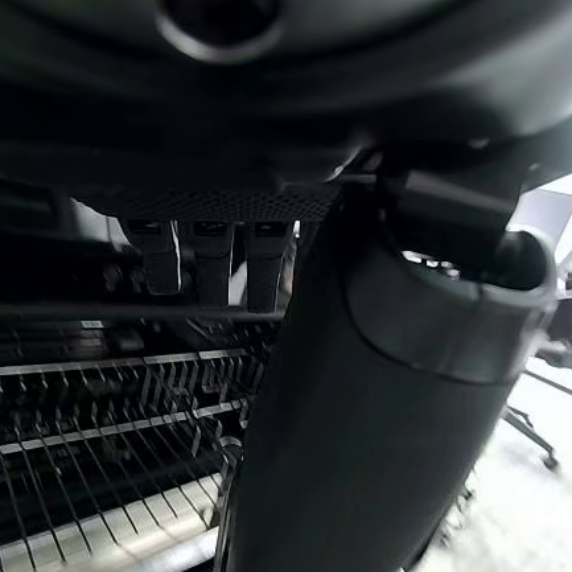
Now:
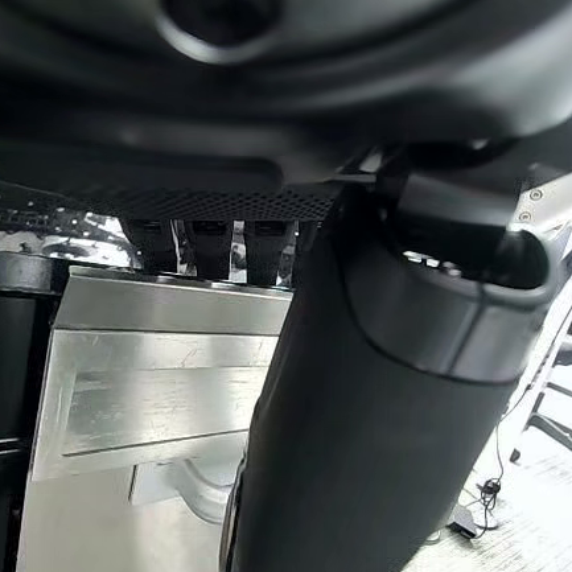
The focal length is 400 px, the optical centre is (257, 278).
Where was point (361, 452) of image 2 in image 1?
on the gripper
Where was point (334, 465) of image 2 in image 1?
on the gripper
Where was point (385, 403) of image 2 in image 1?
on the gripper
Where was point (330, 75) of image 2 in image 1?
on the gripper
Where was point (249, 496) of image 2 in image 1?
on the gripper
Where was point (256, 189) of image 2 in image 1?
on the gripper
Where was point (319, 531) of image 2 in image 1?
on the gripper
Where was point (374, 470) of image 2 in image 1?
on the gripper
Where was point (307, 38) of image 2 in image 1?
on the gripper
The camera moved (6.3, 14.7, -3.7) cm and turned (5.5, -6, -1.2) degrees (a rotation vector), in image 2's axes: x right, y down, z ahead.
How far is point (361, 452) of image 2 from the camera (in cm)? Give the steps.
Match in image 1: it moves with the camera, so can't triangulate
Estimated depth: about 6.8 cm
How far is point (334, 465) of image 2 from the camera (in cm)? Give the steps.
Match in image 1: it moves with the camera, so can't triangulate
Estimated depth: about 7.0 cm
